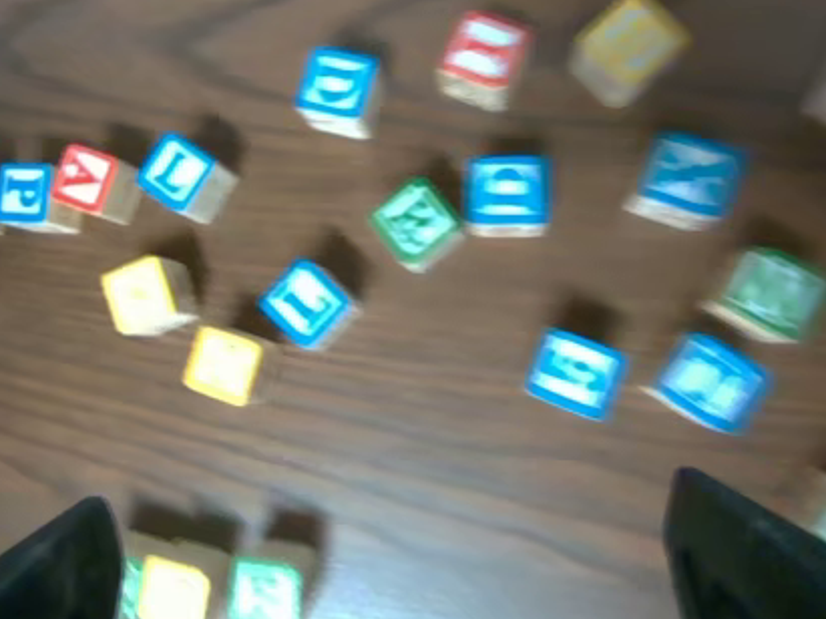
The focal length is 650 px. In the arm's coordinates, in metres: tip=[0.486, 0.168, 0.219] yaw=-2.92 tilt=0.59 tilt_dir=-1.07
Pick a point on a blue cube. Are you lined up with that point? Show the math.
Blue cube: pixel (577, 366)
Spot straight below the gripper: (457, 438)
Error right in the image ≈ 0.051 m
Error up in the image ≈ 0.032 m
Image right, in the arm's axes = (cos(yaw), sin(yaw)) = (cos(-2.92), sin(-2.92)) = (-0.976, -0.220)
Image up, in the arm's axes = (-sin(yaw), cos(yaw)) = (0.220, -0.976)
Move = error right · image right + error up · image up = 0.051 · (-0.976, -0.220) + 0.032 · (0.220, -0.976) = (-0.043, -0.042) m
Goal = tip + move = (0.486, 0.168) + (-0.043, -0.042) = (0.443, 0.126) m
Distance to move = √((-0.043)² + (-0.042)²) = 0.060 m
Lined up (within 0.02 m)? 0.060 ≥ 0.02, so no
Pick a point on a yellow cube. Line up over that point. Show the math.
Yellow cube: pixel (632, 43)
Spot straight below the gripper: (457, 438)
Error right in the image ≈ 0.078 m
Error up in the image ≈ 0.171 m
Image right, in the arm's axes = (cos(yaw), sin(yaw)) = (cos(-2.92), sin(-2.92)) = (-0.976, -0.220)
Image up, in the arm's axes = (-sin(yaw), cos(yaw)) = (0.220, -0.976)
Move = error right · image right + error up · image up = 0.078 · (-0.976, -0.220) + 0.171 · (0.220, -0.976) = (-0.039, -0.184) m
Goal = tip + move = (0.486, 0.168) + (-0.039, -0.184) = (0.447, -0.016) m
Distance to move = √((-0.039)² + (-0.184)²) = 0.188 m
Lined up to begin with (within 0.02 m)? 0.188 ≥ 0.02, so no
